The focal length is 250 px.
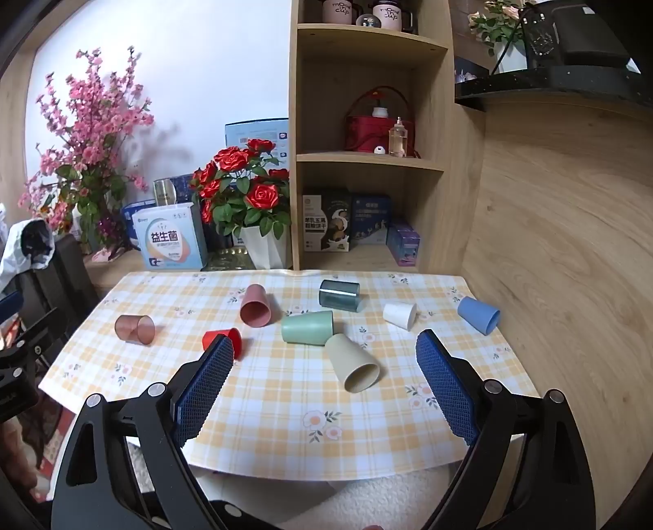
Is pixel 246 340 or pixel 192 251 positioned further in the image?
pixel 192 251

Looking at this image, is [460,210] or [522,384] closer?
[522,384]

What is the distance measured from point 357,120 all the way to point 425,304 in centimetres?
62.6

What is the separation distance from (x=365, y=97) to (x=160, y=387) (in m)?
0.970

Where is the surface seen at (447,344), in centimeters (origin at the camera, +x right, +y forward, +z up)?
(28.5, 50.8, -16.8)

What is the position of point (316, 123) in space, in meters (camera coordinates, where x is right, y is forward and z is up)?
(-0.020, 0.831, 0.552)

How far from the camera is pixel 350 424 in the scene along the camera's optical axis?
14.05 inches

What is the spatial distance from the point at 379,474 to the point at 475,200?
2.419ft

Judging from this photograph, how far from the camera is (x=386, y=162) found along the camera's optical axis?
598 mm

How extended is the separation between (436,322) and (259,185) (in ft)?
1.841

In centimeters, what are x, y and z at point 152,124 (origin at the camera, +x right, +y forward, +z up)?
(-77.2, 80.8, 66.5)

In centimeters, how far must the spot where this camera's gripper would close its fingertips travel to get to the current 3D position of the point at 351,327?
45.3

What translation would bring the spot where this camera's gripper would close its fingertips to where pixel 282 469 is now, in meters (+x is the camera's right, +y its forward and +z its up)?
(-0.060, 0.154, -0.256)

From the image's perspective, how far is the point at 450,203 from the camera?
0.651 m

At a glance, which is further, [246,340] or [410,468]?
[246,340]

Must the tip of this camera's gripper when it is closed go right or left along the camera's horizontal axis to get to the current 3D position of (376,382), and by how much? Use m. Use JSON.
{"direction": "right", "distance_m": 0.101}

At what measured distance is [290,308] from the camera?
62.5 cm

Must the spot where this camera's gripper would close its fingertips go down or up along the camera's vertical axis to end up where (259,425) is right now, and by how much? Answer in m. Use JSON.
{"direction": "down", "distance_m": 0.217}

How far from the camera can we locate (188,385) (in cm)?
7.2

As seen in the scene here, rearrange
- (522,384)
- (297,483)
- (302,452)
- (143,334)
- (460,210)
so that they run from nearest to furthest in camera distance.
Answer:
1. (297,483)
2. (302,452)
3. (522,384)
4. (143,334)
5. (460,210)

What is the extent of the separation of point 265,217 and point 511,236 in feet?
2.069

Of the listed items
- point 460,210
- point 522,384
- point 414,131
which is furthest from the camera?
point 414,131

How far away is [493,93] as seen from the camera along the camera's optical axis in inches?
13.61

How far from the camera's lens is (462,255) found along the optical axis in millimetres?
735

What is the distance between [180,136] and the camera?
854mm

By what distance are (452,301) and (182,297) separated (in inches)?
30.51

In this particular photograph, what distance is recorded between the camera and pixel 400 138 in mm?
642
